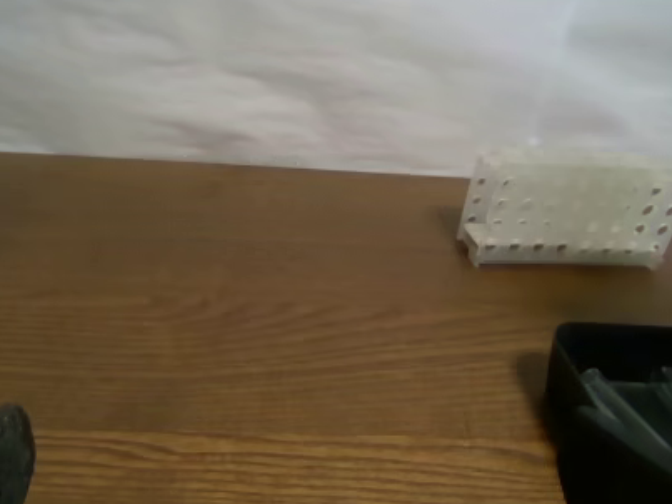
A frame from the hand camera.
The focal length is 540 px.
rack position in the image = (574, 214)
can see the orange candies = No
